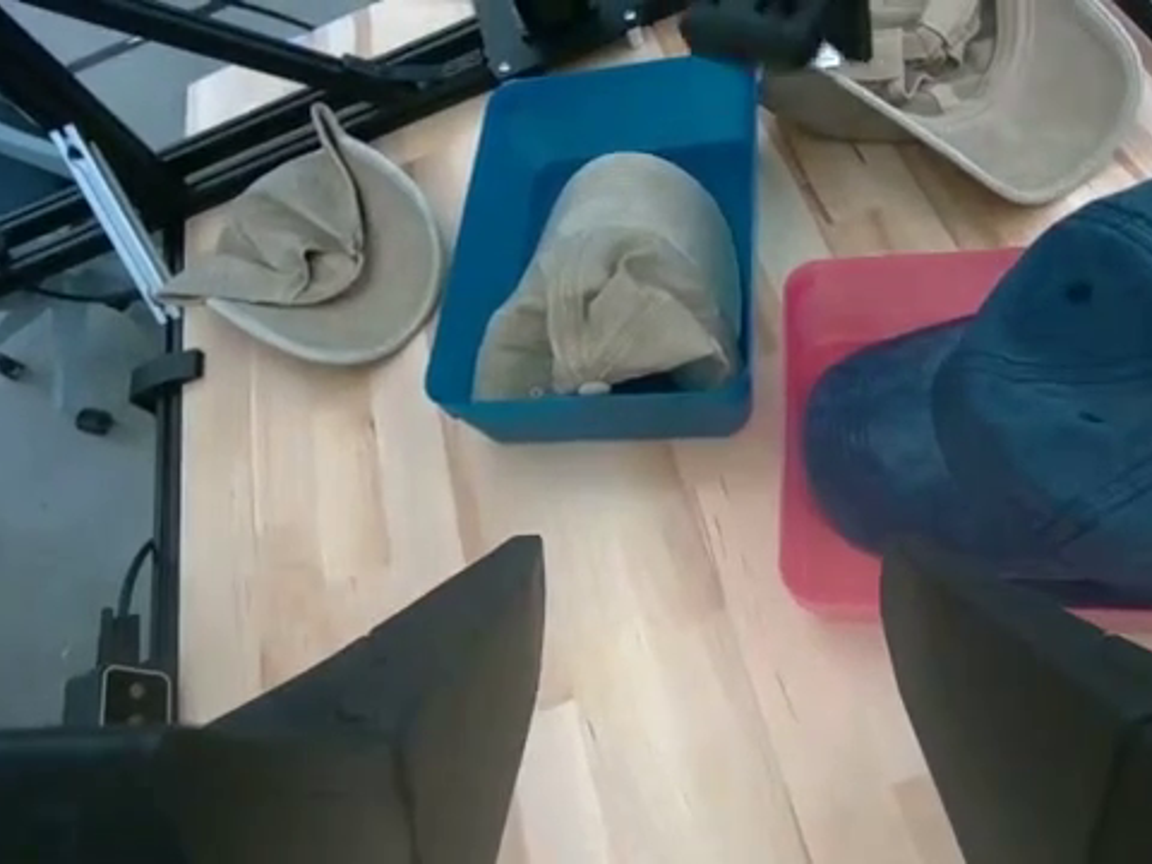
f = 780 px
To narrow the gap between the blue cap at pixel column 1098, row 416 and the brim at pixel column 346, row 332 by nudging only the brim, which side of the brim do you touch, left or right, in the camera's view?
Left.
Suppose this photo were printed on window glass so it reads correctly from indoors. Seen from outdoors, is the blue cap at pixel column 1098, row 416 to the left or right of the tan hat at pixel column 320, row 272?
Left.
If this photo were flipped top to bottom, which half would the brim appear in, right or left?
Left.
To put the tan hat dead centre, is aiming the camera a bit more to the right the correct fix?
No.
